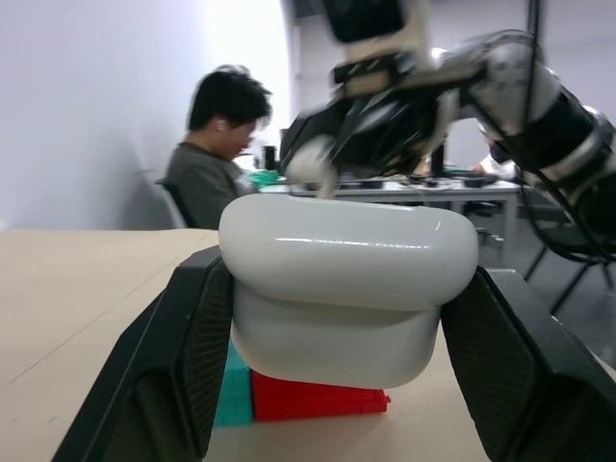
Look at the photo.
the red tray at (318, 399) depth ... 21.6 centimetres
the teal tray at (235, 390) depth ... 20.9 centimetres
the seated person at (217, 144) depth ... 109.6 centimetres
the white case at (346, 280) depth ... 7.4 centimetres
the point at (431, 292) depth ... 7.5 centimetres
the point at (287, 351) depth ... 8.6 centimetres
